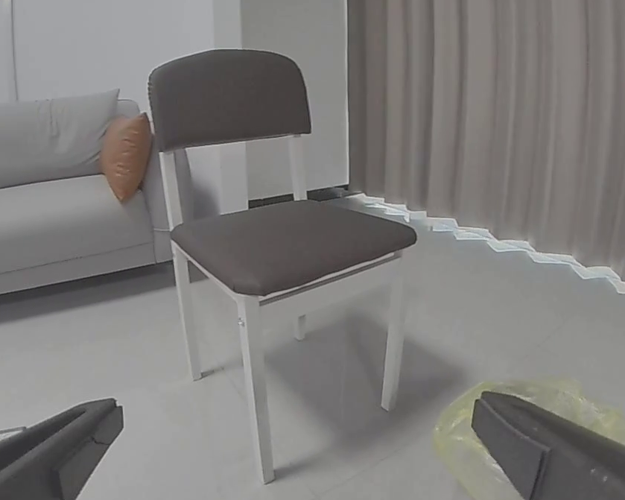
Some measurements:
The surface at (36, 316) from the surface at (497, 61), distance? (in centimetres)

approximately 227.4 cm

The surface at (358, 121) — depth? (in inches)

approximately 99.3 in

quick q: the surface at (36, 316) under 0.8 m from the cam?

nope

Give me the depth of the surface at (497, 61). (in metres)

approximately 1.663 m

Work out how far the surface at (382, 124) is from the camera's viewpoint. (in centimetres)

approximately 235.0 cm

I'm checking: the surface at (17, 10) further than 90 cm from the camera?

yep

